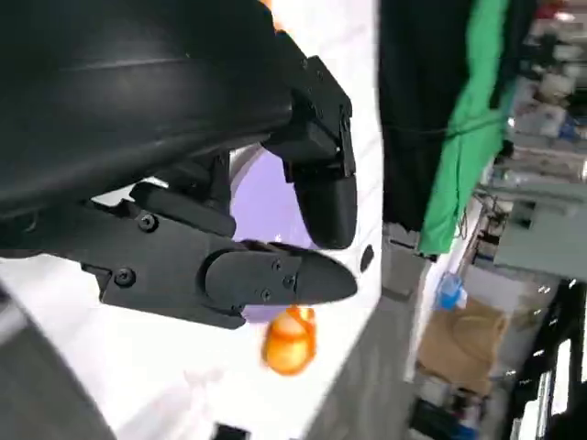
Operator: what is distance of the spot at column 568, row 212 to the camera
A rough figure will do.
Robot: Around 1.2m
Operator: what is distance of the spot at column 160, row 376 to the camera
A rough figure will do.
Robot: Around 0.3m
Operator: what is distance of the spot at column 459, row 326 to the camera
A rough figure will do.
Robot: Around 1.3m
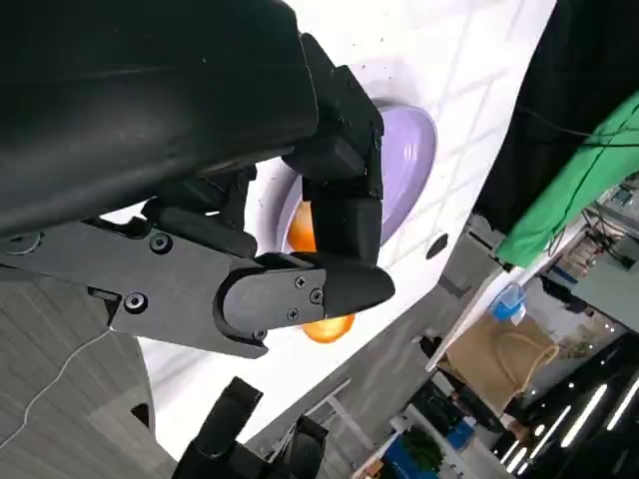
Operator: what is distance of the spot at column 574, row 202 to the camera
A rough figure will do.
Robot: Around 0.8m
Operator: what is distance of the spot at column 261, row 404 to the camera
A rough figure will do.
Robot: Around 0.6m
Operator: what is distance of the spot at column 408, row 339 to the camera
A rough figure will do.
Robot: Around 4.0m
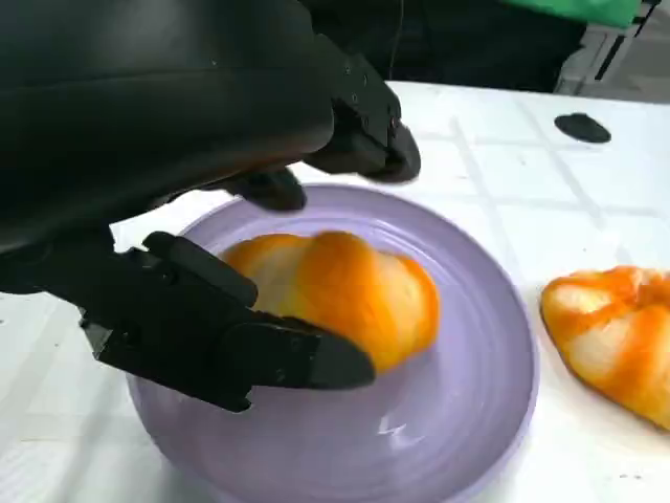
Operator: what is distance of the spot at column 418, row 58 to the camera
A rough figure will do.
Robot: Around 0.6m
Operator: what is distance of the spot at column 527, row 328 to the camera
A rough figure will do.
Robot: Around 0.2m
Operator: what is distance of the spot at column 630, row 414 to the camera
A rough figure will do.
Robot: Around 0.2m
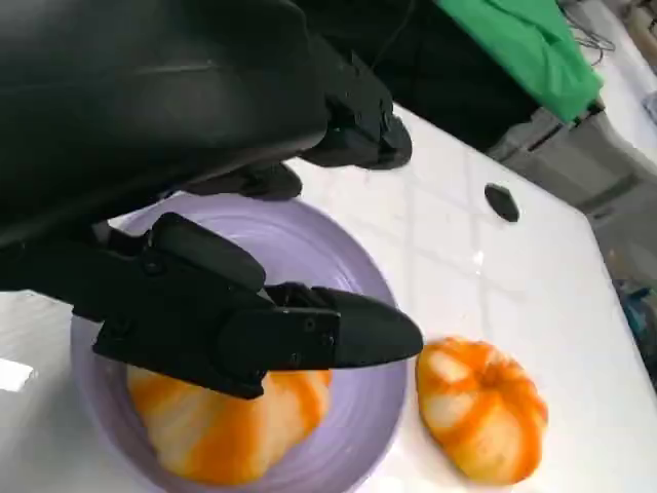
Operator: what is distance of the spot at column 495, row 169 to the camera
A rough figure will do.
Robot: Around 0.5m
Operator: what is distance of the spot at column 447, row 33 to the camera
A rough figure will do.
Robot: Around 0.6m
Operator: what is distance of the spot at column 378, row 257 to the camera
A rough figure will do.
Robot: Around 0.3m
